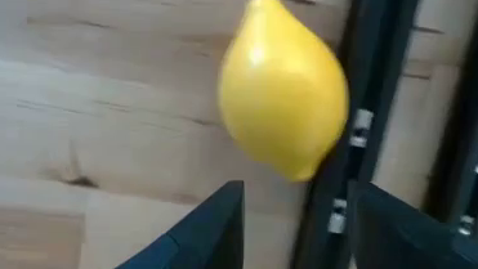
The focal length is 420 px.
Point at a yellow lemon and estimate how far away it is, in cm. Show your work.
Pixel: (284, 86)
Edge pixels: (227, 52), (341, 131)
Span in the image = sqrt((341 - 227)^2 + (131 - 52)^2) = 139 px
Physical span ≈ 4.8 cm
Depth = focal length * physical span / span in the image = 420 * 4.8 / 139 = 14.5 cm
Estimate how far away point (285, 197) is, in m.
0.180
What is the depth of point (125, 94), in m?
0.162
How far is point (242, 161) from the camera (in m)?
0.174
